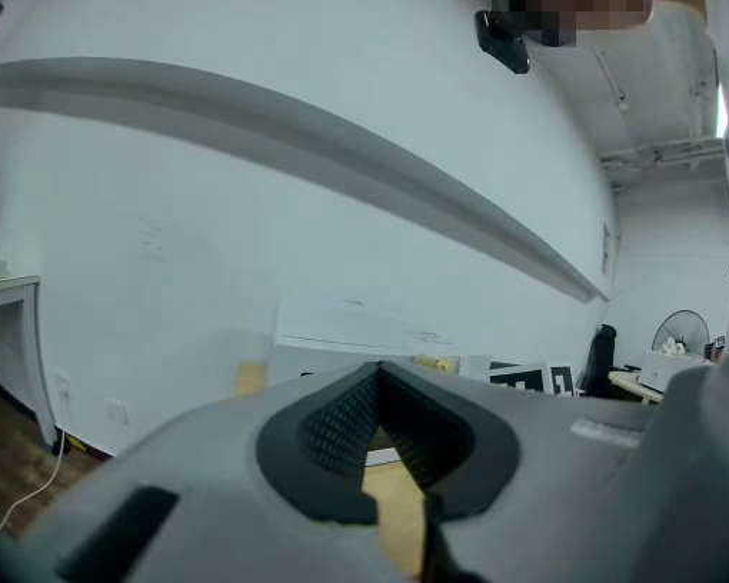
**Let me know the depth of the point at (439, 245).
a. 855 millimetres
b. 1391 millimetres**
a

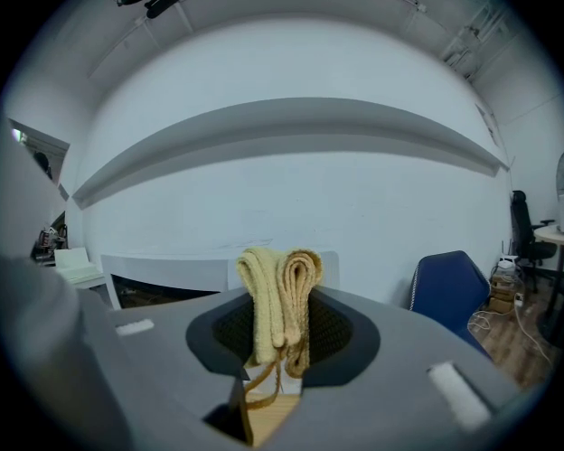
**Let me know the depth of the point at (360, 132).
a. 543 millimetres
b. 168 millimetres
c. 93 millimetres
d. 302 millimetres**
a

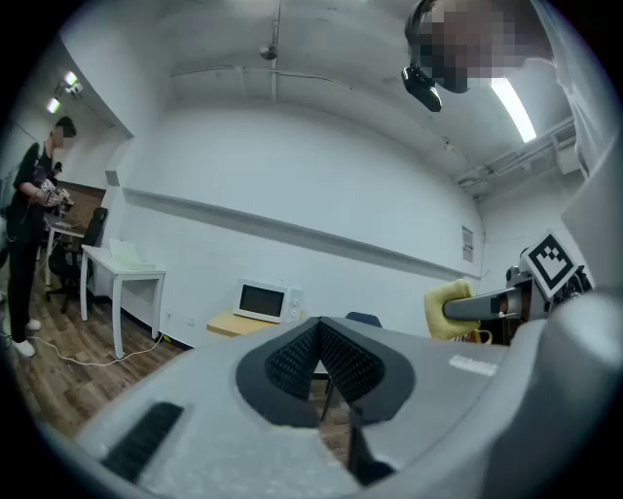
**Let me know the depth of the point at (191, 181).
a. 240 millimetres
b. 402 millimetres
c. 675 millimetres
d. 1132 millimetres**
d

